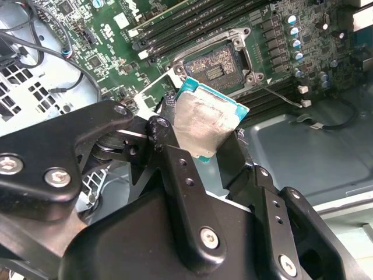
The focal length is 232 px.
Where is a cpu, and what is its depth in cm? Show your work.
Position in the image: (203, 114)
Edge pixels: (175, 107), (227, 135)
Size in pixels = sqrt((227 - 175)^2 + (135 - 107)^2) = 59 px
Real size ≈ 3.9 cm
Depth = focal length * real size / size in pixels = 232 * 3.9 / 59 = 15.3 cm
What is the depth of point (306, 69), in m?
0.27
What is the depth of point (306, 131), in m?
0.27
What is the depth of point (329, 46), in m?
0.25
